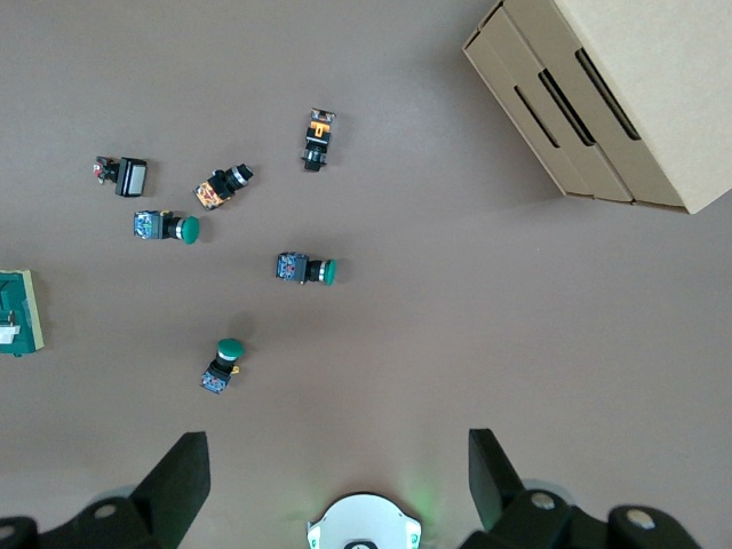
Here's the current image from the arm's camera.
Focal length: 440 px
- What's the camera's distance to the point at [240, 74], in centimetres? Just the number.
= 57.1
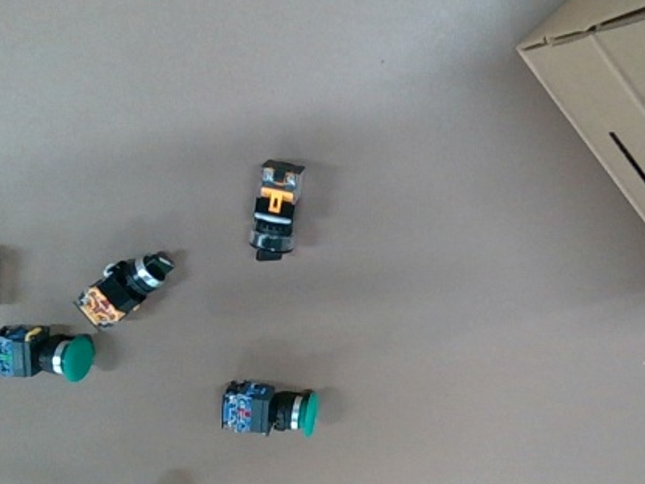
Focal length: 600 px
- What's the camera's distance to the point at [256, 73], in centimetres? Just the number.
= 46.5
